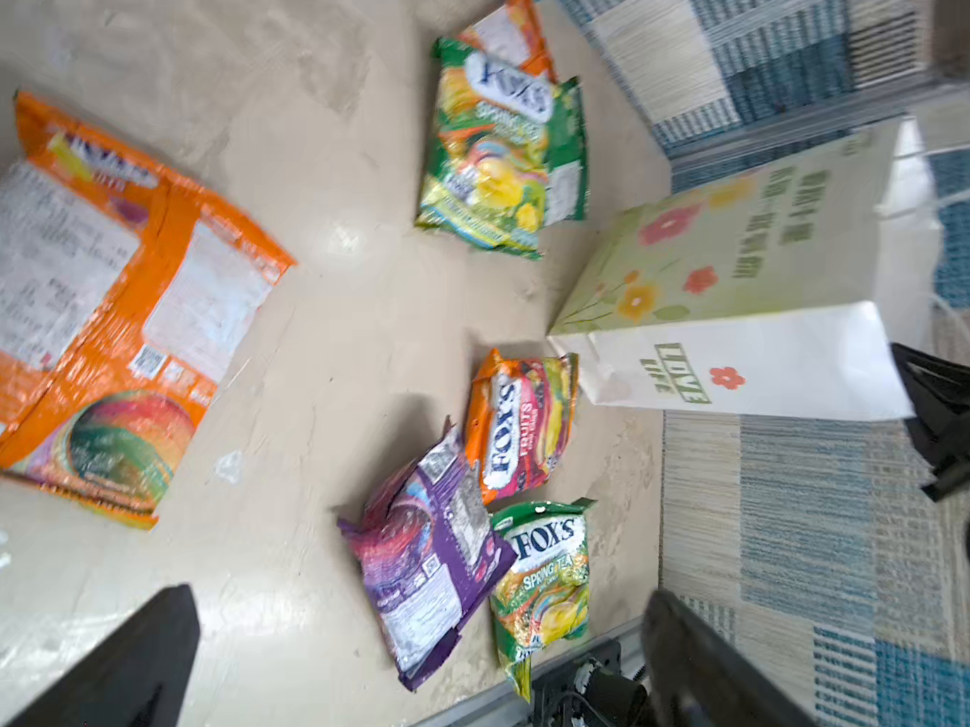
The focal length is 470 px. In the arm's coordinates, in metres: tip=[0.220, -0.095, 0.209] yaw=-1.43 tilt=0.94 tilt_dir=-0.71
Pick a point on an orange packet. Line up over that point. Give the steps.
Orange packet: at (41, 354)
Going straight down, the gripper lands at: (143, 488)
Error right in the picture ~ -0.045 m
Error up in the picture ~ 0.056 m
Picture right, in the arm's axes = (cos(yaw), sin(yaw)) = (cos(-1.43), sin(-1.43)) = (0.140, -0.990)
Picture up, in the arm's axes = (-sin(yaw), cos(yaw)) = (0.990, 0.140)
Move = error right * picture right + error up * picture up = -0.045 * (0.140, -0.990) + 0.056 * (0.990, 0.140) = (0.049, 0.052) m
Goal = tip + move = (0.220, -0.095) + (0.049, 0.052) = (0.269, -0.043) m
Length of the move = sqrt(0.049**2 + 0.052**2) = 0.071 m
Lined up before moving (within 0.02 m)? 0.071 >= 0.02, so no
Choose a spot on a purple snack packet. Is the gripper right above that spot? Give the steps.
Purple snack packet: at (435, 560)
Going straight down, the gripper lands at: (143, 488)
Error right in the picture ~ 0.178 m
Error up in the picture ~ -0.066 m
Picture right, in the arm's axes = (cos(yaw), sin(yaw)) = (cos(-1.43), sin(-1.43)) = (0.140, -0.990)
Picture up, in the arm's axes = (-sin(yaw), cos(yaw)) = (0.990, 0.140)
Move = error right * picture right + error up * picture up = 0.178 * (0.140, -0.990) + (-0.066) * (0.990, 0.140) = (-0.040, -0.185) m
Goal = tip + move = (0.220, -0.095) + (-0.040, -0.185) = (0.180, -0.280) m
Length of the move = sqrt((-0.040)**2 + (-0.185)**2) = 0.189 m
Lined up (within 0.02 m)? 0.189 >= 0.02, so no
